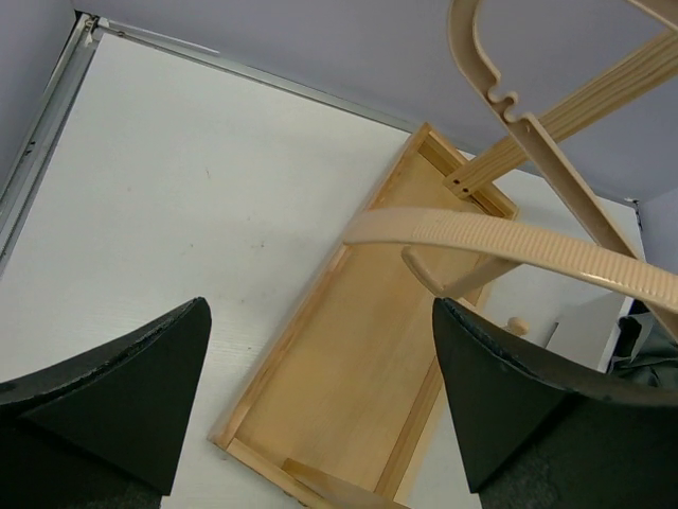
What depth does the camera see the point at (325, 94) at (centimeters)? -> 72.8 cm
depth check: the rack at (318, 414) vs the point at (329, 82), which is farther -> the point at (329, 82)
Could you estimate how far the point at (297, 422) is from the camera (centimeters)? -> 52.4 cm
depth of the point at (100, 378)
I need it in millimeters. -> 81 mm
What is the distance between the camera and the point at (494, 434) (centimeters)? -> 9.3 cm
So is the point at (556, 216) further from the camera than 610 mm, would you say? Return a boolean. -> true
